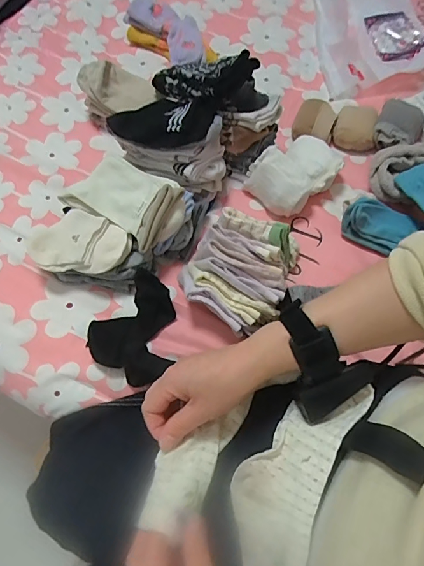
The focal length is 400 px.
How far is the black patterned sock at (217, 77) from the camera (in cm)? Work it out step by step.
Edges: (153, 87), (260, 64)
Real size ≈ 15.8 cm
Apparent size = √((260 − 153)² + (87 − 64)²) = 109 px
Depth = focal length × real size / apparent size = 400 × 15.8 / 109 = 58.0 cm
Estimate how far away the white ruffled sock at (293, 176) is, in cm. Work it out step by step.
Edges: (324, 142), (263, 206)
Real size ≈ 13.1 cm
Apparent size = √((324 − 263)² + (206 − 142)²) = 88 px
Depth = focal length × real size / apparent size = 400 × 13.1 / 88 = 59.5 cm
